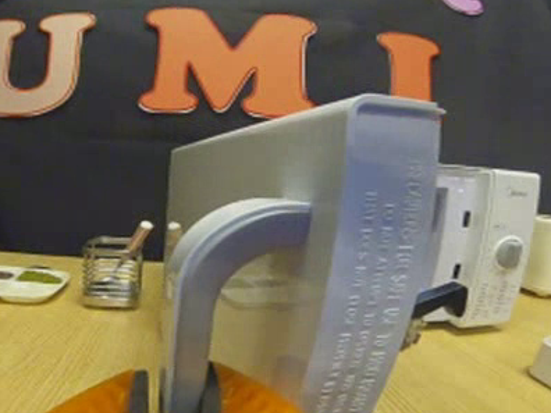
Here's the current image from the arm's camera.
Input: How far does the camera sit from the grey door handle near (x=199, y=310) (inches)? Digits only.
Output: 5
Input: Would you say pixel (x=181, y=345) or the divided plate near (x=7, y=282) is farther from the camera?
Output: divided plate near (x=7, y=282)
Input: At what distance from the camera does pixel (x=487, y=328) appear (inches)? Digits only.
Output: 21
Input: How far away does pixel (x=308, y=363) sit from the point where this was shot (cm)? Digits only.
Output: 13
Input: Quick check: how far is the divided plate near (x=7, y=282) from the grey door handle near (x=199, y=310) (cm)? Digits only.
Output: 57
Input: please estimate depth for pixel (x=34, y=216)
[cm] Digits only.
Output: 90
